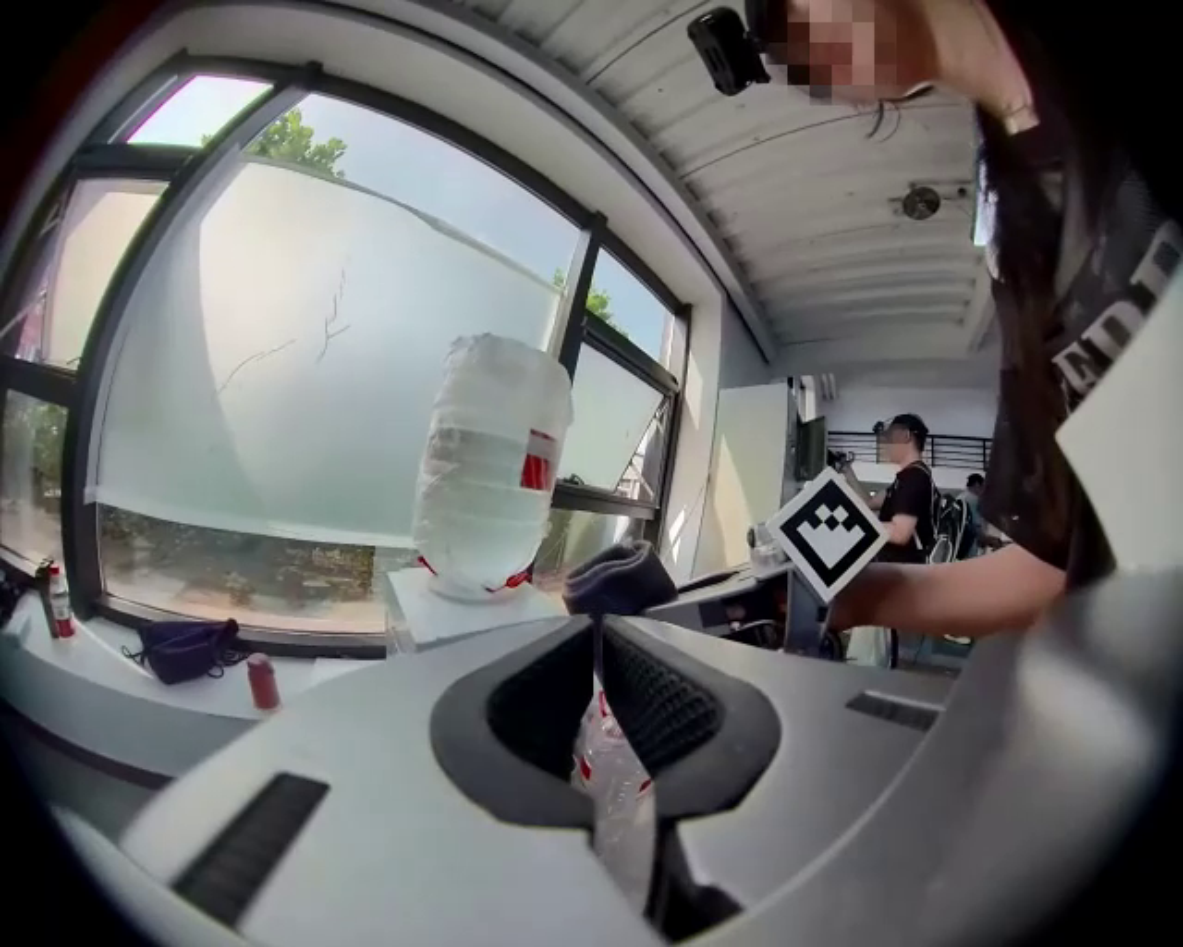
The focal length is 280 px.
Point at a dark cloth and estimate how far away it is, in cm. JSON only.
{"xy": [625, 579], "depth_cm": 20.7}
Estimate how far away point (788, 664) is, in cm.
6.1
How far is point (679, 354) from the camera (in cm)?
180.2
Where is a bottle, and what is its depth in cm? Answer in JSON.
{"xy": [503, 402], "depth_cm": 44.3}
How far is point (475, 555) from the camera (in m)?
0.433
